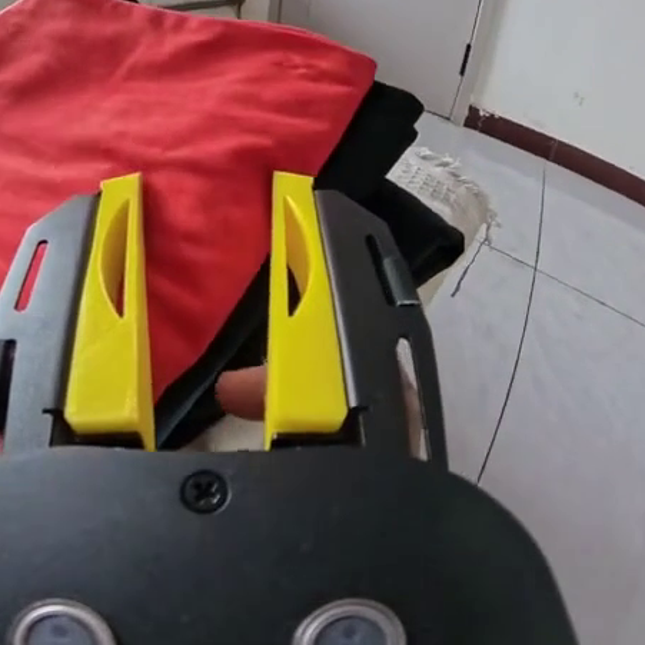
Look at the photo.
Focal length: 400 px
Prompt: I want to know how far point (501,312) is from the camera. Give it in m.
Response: 1.27 meters.

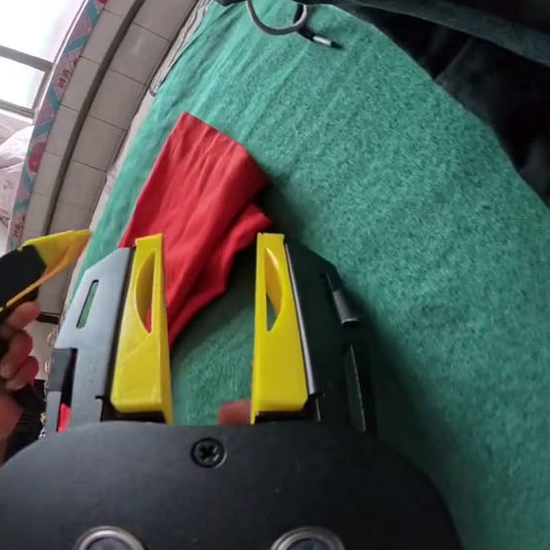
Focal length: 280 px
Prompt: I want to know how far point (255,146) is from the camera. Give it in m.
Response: 0.24 meters.

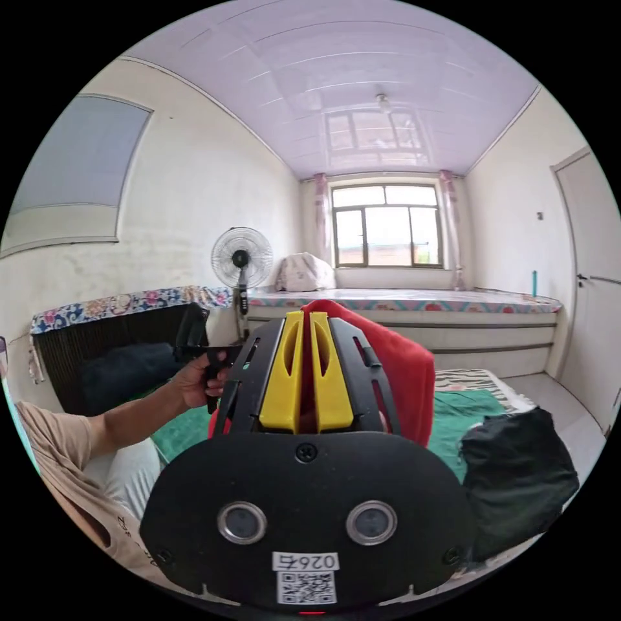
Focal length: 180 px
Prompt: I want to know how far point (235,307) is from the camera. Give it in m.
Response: 2.27 meters.

